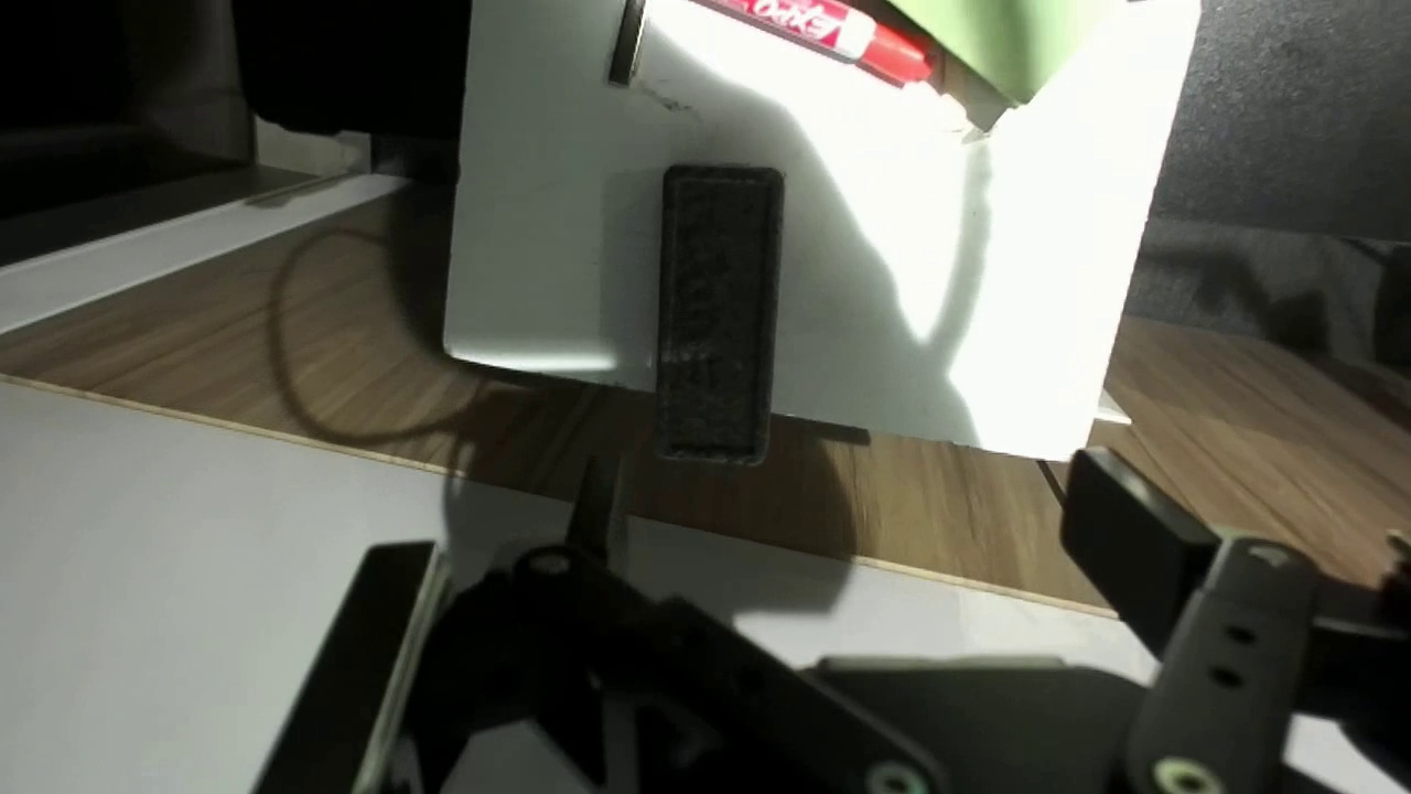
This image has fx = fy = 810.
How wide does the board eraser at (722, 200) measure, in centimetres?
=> approx. 5.1 centimetres
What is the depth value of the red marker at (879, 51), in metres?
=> approx. 0.334 metres
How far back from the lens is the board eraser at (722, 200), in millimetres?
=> approx. 348 millimetres
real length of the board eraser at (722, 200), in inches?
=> approx. 5.0 inches
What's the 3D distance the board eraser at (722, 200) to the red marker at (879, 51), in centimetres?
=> approx. 8.8 centimetres
